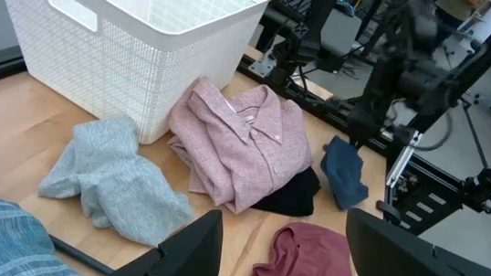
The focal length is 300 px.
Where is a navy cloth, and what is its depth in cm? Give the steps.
Position in the image: (340, 164)
Opposite edges: (332, 141), (358, 203)
Size in pixels = √((358 - 332)² + (203 - 141)²) = 67 px
Physical size ≈ 13.5 cm
Distance from the camera = focal length · physical size / size in pixels = 300 · 13.5 / 67 = 60.4 cm
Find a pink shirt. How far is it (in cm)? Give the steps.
Position in the image: (239, 142)
Opposite edges: (200, 79), (272, 192)
Size in pixels = √((272 - 200)² + (192 - 79)²) = 134 px
Physical size ≈ 22.4 cm
Distance from the camera = focal length · physical size / size in pixels = 300 · 22.4 / 134 = 50.1 cm
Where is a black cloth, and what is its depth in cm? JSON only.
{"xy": [290, 201], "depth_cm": 52.7}
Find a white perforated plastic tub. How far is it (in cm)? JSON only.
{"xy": [120, 53], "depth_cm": 39.0}
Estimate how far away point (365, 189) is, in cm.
60.6
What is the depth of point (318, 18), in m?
0.67
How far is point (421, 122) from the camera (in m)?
0.71
